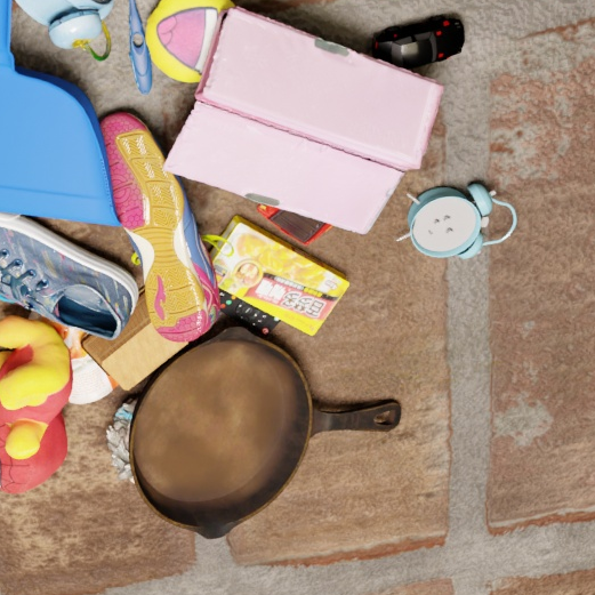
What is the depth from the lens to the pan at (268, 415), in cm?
120.5
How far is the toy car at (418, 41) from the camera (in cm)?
102.1
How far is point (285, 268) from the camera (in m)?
1.131
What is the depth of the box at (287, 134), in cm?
99.4
